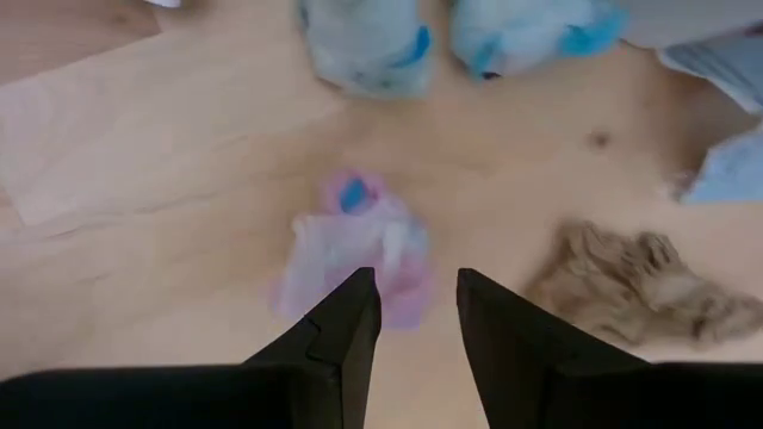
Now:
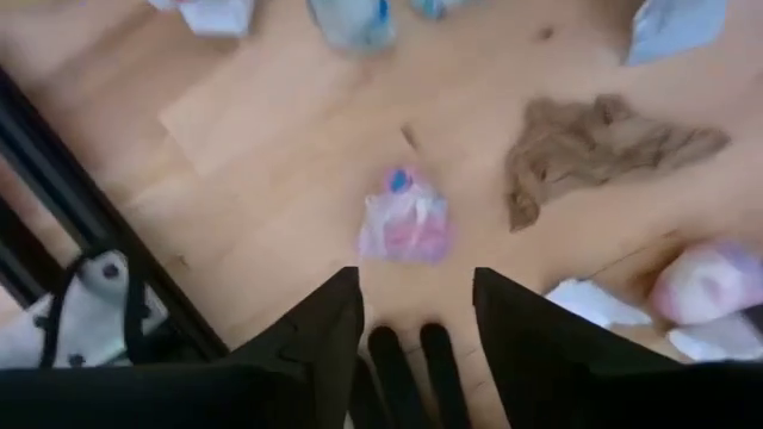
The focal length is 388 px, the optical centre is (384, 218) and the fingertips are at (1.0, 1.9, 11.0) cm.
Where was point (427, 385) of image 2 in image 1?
out of view
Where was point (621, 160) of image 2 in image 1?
[658, 320]
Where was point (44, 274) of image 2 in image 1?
out of view
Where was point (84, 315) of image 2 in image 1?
out of view
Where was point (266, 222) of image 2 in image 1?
[135, 325]
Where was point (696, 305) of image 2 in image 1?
out of view
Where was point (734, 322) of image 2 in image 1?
out of view
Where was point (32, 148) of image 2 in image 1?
out of view
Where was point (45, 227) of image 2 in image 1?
out of view
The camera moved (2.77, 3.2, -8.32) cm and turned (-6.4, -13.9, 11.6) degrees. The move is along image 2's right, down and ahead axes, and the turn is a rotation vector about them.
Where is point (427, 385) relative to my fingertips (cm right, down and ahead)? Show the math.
In image 1: out of view, so can't triangulate
Depth by eye ≈ 25.2 cm
Right of the camera = (x − centre x) × depth ÷ focal length = (427 − 384) × 25.2 ÷ 388 = 2.8 cm
Down from the camera = (y − centre y) × depth ÷ focal length = (385 − 218) × 25.2 ÷ 388 = 10.8 cm
Offset = (right, down, depth) − fingertips = (2.8, 10.8, 25.2) − (1.0, 1.9, 11.0) = (1.8, 8.9, 14.2) cm
Would closing now pinch that exact spot? no
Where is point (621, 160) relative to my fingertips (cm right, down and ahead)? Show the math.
In image 1: (658, 320)
Lens distortion: small
Without the rotation = (658, 320) rotated by (6.4, 13.9, -11.6) degrees = (840, 214)
Shift in x = 840 − 621 = 219 px
Pixels from centre = 840 − 384 = 456 px
Depth = (focal length × move right − pixels from centre × move ahead) ÷ shift = (388 × 2.77 − 456 × (-8.32)) ÷ 219 = (1074.76 − (-3793.92)) ÷ 219 = 4868.68 ÷ 219 = 22.2 cm
Right of the camera ≈ 13.7 cm
Down from the camera ≈ -3.4 cm
Offset = (right, down, depth) − fingertips = (13.7, -3.4, 22.2) − (1.0, 1.9, 11.0) = (12.7, -5.3, 11.2) cm
Would closing now pinch that exact spot? no
